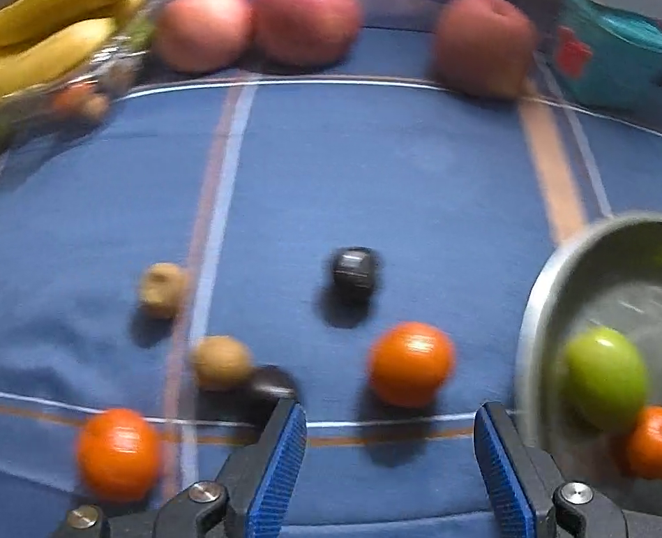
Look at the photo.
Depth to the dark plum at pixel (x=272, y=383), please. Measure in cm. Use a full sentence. Along the camera's viewing axis, the dark plum at pixel (x=272, y=383) is 17.1 cm out.
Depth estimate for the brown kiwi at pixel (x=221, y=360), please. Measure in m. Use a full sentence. The brown kiwi at pixel (x=221, y=360) is at a depth of 0.172 m.
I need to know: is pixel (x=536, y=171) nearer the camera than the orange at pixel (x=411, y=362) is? No.
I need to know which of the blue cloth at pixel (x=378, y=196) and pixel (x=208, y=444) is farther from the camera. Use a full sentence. For the blue cloth at pixel (x=378, y=196) versus pixel (x=208, y=444), the deeper object is the blue cloth at pixel (x=378, y=196).
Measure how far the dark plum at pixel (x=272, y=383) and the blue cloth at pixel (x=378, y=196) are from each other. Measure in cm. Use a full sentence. The Euclidean distance from the dark plum at pixel (x=272, y=383) to the blue cloth at pixel (x=378, y=196) measures 12.1 cm.
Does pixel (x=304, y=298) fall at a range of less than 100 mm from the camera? No.
